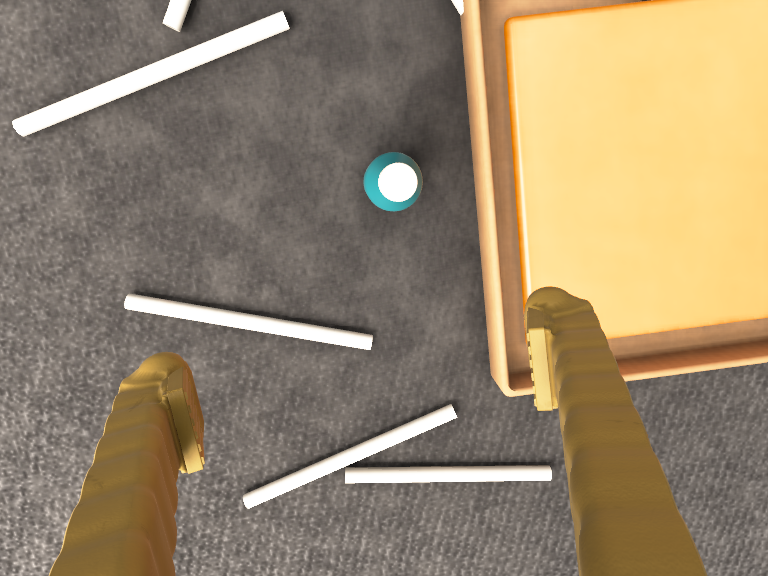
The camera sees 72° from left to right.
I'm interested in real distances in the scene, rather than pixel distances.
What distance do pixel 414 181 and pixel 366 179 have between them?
59 mm

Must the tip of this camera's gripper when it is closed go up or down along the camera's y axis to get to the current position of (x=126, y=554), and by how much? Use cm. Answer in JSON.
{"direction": "down", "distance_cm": 2.0}

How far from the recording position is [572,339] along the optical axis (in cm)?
17.8

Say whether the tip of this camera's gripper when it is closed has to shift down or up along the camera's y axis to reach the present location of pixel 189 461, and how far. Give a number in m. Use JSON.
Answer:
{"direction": "down", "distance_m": 0.030}

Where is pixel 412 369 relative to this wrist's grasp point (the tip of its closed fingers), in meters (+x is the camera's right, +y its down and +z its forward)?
(0.039, 0.052, 0.320)

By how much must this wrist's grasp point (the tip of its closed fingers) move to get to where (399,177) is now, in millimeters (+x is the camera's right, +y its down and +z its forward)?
(20, -112, 151)

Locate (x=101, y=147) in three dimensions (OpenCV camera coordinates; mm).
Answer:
(-262, -131, 493)

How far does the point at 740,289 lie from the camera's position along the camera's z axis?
0.524 meters

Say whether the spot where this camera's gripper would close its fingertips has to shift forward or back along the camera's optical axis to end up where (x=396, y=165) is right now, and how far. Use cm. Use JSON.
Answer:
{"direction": "forward", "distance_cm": 15.0}

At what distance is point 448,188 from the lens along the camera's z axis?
0.516 m

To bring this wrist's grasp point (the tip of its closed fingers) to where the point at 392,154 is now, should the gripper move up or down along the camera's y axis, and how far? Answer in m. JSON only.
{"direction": "up", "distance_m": 0.139}

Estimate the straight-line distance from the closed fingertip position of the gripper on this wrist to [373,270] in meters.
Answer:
0.301

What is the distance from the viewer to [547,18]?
466 mm

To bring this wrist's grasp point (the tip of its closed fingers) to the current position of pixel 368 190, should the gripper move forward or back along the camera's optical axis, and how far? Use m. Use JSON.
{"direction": "forward", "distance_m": 0.198}

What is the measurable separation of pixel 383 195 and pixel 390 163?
0.99 inches

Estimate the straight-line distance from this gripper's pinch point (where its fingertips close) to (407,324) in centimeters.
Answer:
31.2

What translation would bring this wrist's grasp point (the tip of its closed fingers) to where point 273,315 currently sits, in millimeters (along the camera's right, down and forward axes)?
(-102, -5, 301)

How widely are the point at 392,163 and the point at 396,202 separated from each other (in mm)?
30

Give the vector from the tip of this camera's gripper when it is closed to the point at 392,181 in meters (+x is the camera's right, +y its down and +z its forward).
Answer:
(0.015, -0.109, 0.152)

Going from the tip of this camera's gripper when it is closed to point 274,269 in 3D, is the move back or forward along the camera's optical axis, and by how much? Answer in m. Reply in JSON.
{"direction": "forward", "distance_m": 0.292}
